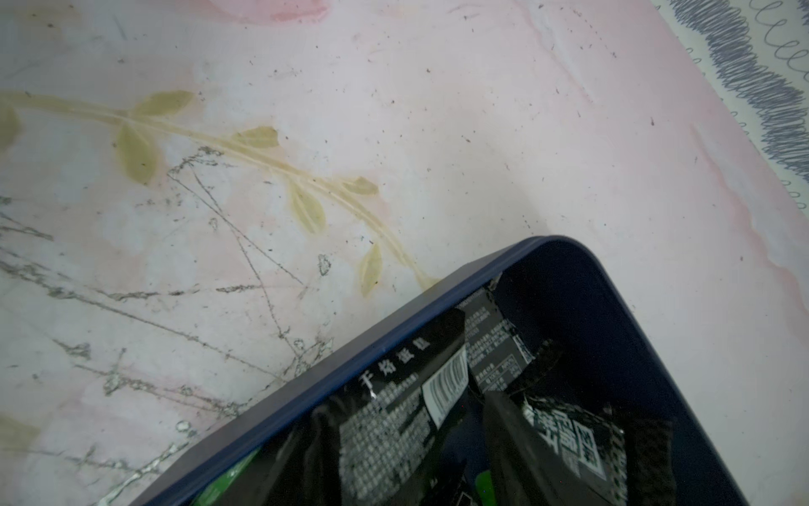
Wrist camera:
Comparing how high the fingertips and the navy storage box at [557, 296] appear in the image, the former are lower.
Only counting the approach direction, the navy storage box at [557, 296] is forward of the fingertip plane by 1.8 in.
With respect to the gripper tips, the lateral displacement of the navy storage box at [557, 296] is 2.8 in to the right.
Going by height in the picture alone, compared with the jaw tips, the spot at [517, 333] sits higher.
